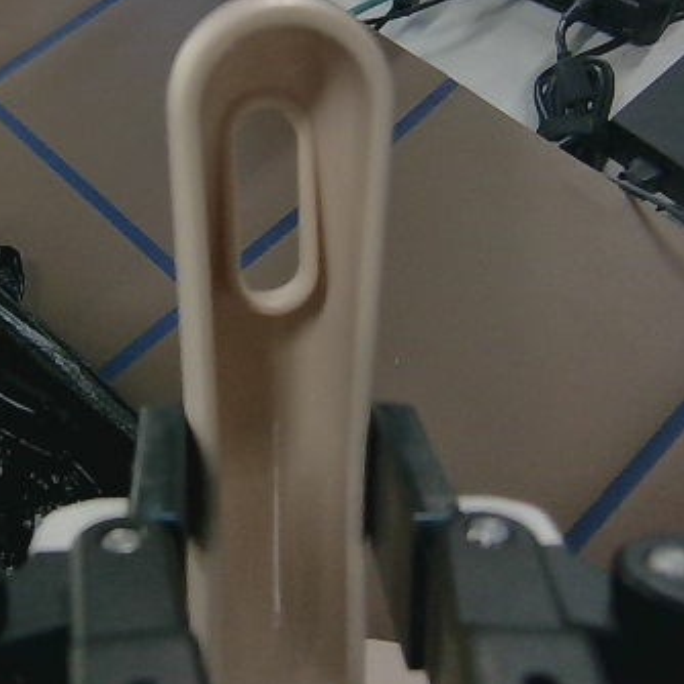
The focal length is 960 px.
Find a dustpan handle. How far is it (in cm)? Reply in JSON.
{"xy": [275, 359], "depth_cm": 16.1}
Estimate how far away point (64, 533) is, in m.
0.114
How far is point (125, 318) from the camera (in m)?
0.567
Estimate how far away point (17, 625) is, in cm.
10.3
